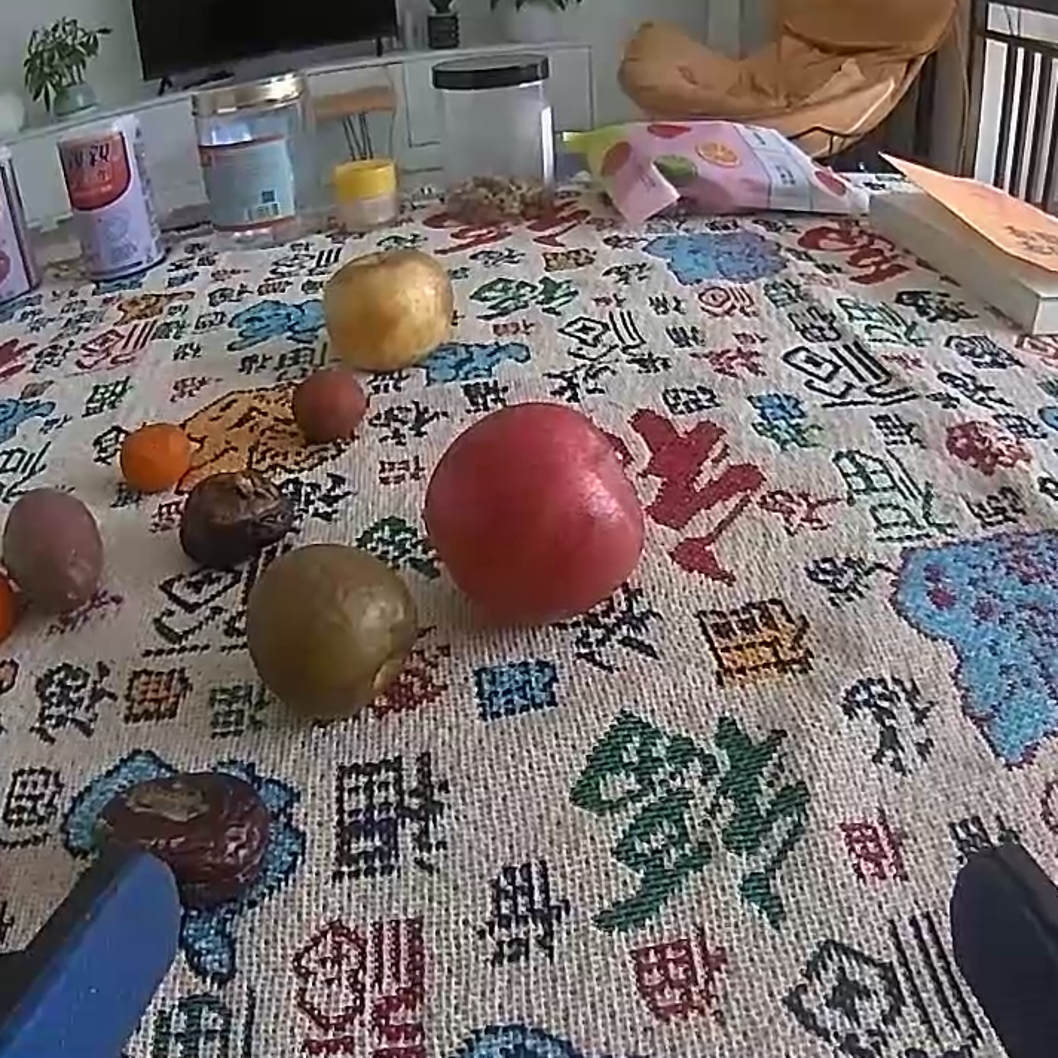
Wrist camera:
For the green-brown round fruit @ <332, 630> to get to the red apple, it must be dragged across the image to the right.
Toward the dark wrinkled fruit @ <190, 834>, the green-brown round fruit @ <332, 630> must move in the image in this vertical direction: down.
Toward the dark wrinkled fruit @ <190, 834>, the red apple must move in the image in this vertical direction: down.
To reach the dark wrinkled fruit @ <190, 834>, the red apple would have to move horizontally in the image, toward the left.
